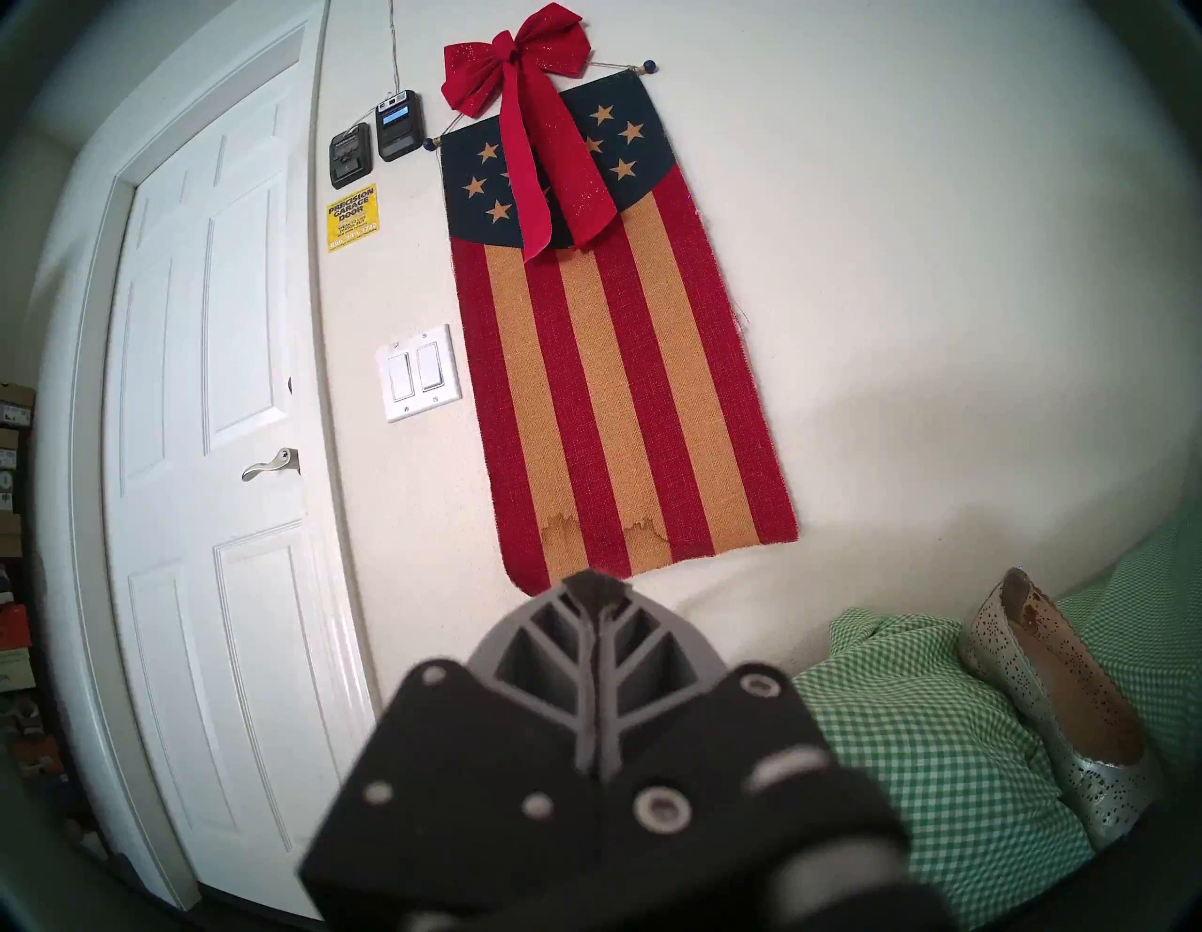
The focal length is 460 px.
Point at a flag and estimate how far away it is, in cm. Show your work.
Position in the image: (632, 457)
Endpoints: (471, 376), (728, 299)
Size in the image = sqrt((728 - 471)^2 + (376 - 299)^2) = 268 px
Actual size: about 34.1 cm
Depth = focal length * actual size / size in the image = 460 * 34.1 / 268 = 58.5 cm
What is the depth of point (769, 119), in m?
0.577
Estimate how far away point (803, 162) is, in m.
0.560
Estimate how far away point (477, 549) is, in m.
0.579
